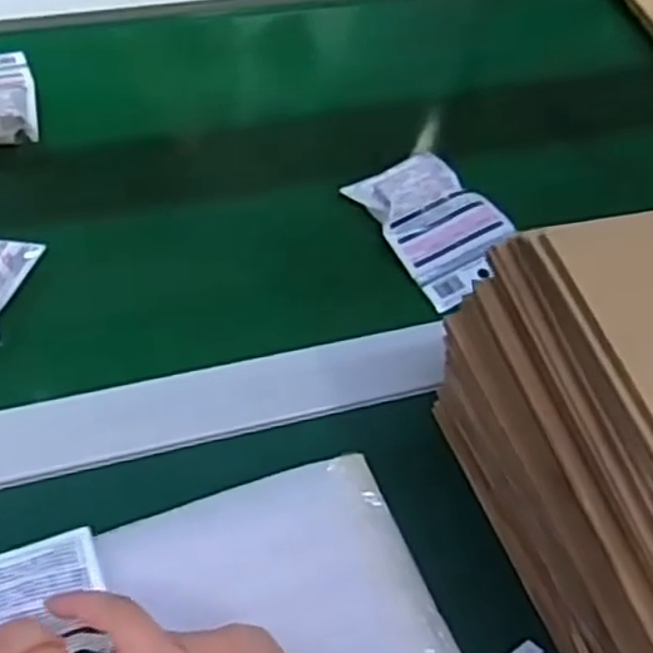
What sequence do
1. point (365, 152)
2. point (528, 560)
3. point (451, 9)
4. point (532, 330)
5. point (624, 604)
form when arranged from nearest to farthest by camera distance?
point (624, 604) < point (532, 330) < point (528, 560) < point (451, 9) < point (365, 152)

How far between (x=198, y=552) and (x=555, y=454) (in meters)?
0.201

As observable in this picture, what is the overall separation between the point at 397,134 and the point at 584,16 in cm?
27.9

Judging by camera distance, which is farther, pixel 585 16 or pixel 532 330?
pixel 585 16

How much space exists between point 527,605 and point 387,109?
76.3 centimetres

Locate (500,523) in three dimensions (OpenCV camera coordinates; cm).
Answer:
(10.2, 11.7, 50.6)

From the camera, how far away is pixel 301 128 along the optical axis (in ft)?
3.828

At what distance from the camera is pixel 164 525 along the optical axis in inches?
18.53

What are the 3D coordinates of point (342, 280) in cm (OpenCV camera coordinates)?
(1.3, -4.1, 75.9)

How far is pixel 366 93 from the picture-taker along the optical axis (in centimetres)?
111.2

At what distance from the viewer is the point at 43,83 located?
3.705ft

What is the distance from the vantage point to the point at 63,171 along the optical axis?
3.876 ft

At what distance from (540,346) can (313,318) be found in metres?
0.359

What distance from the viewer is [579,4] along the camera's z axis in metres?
0.913

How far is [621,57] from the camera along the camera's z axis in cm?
88.7

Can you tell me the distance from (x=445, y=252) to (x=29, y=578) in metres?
0.381

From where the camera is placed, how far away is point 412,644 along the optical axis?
17.87 inches

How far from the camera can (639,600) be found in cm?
37.9

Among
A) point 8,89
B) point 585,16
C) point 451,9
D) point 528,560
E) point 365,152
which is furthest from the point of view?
point 365,152

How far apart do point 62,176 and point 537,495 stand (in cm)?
94.6

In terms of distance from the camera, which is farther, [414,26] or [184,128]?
[184,128]

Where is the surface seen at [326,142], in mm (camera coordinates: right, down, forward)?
(-2, -253, 1165)

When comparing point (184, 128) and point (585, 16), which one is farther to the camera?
point (184, 128)
